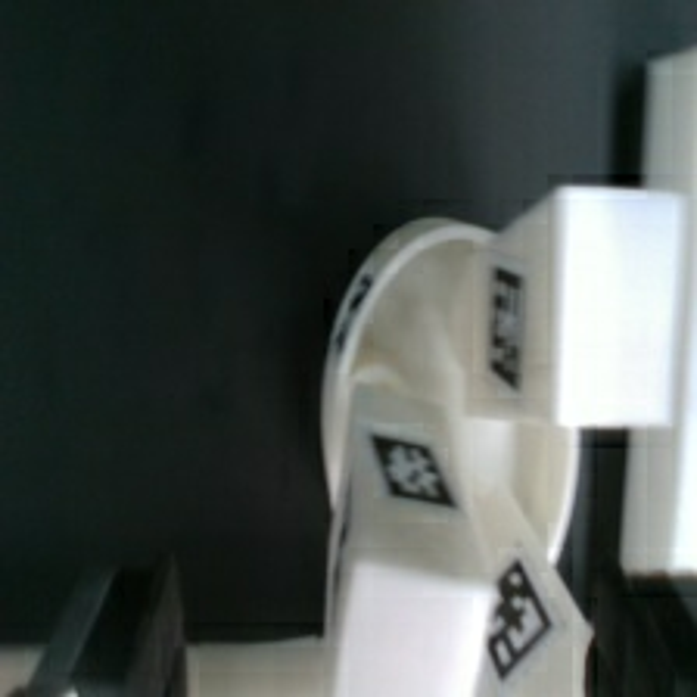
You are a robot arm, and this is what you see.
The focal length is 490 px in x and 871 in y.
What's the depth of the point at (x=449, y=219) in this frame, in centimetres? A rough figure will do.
22
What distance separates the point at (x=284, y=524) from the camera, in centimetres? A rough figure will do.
22
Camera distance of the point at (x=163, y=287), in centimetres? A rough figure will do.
20
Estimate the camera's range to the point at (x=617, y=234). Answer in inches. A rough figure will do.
5
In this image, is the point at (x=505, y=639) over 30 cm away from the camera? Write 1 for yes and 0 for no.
0
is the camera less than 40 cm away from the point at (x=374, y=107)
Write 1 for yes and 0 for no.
1
